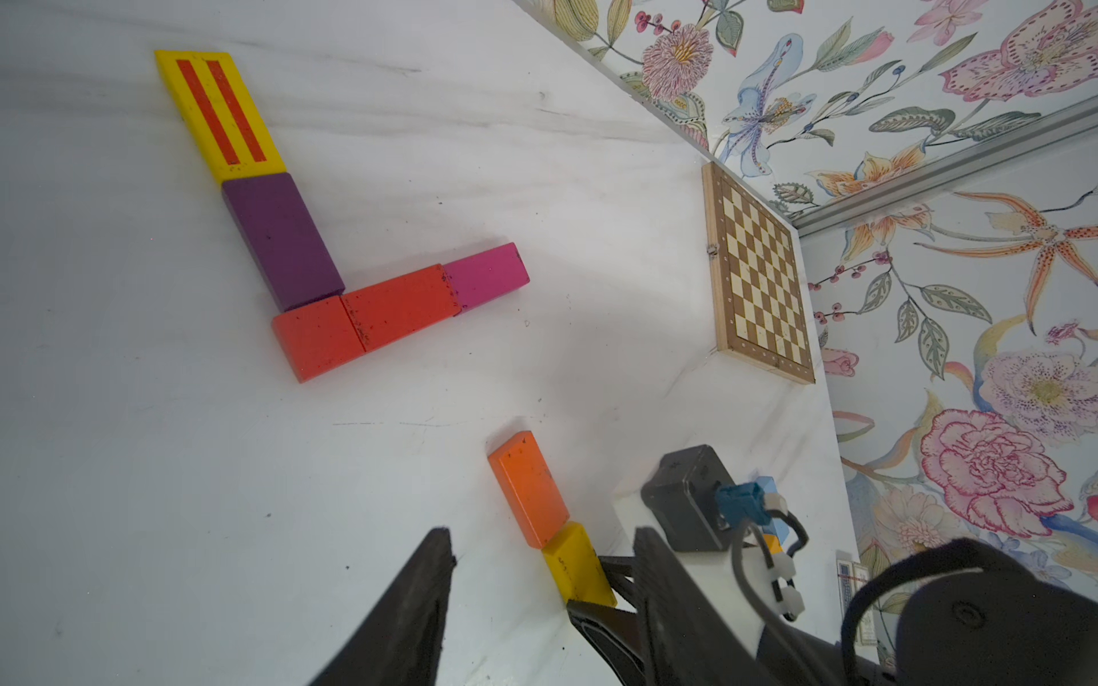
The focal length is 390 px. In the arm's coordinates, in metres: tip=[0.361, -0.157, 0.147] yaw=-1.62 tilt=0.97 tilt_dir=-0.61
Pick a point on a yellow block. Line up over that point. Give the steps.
Yellow block: at (203, 82)
Spot straight below the gripper: (383, 508)
Gap right in the picture ≈ -0.106 m
Gap up in the picture ≈ 0.175 m
Picture right, in the arm's axes = (cos(yaw), sin(yaw)) = (cos(-1.62), sin(-1.62)) = (-0.049, -0.999)
Picture up, in the arm's axes = (-sin(yaw), cos(yaw)) = (0.999, -0.049)
Move = gap right · picture right + gap up · picture up = -0.106 · (-0.049, -0.999) + 0.175 · (0.999, -0.049) = (0.180, 0.097) m
Target = tip + move = (0.361, -0.157) + (0.180, 0.097) = (0.541, -0.060) m
Length of the move = √(0.180² + 0.097²) = 0.204 m
Already lined up (within 0.02 m)? 0.204 ≥ 0.02, so no
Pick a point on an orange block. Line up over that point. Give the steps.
Orange block: at (520, 467)
Spot straight below the gripper: (383, 508)
Gap right in the picture ≈ 0.072 m
Gap up in the picture ≈ 0.018 m
Picture right, in the arm's axes = (cos(yaw), sin(yaw)) = (cos(-1.62), sin(-1.62)) = (-0.049, -0.999)
Picture up, in the arm's axes = (-sin(yaw), cos(yaw)) = (0.999, -0.049)
Move = gap right · picture right + gap up · picture up = 0.072 · (-0.049, -0.999) + 0.018 · (0.999, -0.049) = (0.014, -0.073) m
Target = tip + move = (0.361, -0.157) + (0.014, -0.073) = (0.375, -0.230) m
Length of the move = √(0.014² + (-0.073)²) = 0.074 m
Already lined up (within 0.02 m)? 0.074 ≥ 0.02, so no
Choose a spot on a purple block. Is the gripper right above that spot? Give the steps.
Purple block: at (265, 201)
Spot straight below the gripper: (383, 508)
Gap right in the picture ≈ -0.074 m
Gap up in the picture ≈ 0.129 m
Picture right, in the arm's axes = (cos(yaw), sin(yaw)) = (cos(-1.62), sin(-1.62)) = (-0.049, -0.999)
Picture up, in the arm's axes = (-sin(yaw), cos(yaw)) = (0.999, -0.049)
Move = gap right · picture right + gap up · picture up = -0.074 · (-0.049, -0.999) + 0.129 · (0.999, -0.049) = (0.132, 0.068) m
Target = tip + move = (0.361, -0.157) + (0.132, 0.068) = (0.493, -0.089) m
Length of the move = √(0.132² + 0.068²) = 0.148 m
Lined up (within 0.02 m)? 0.148 ≥ 0.02, so no
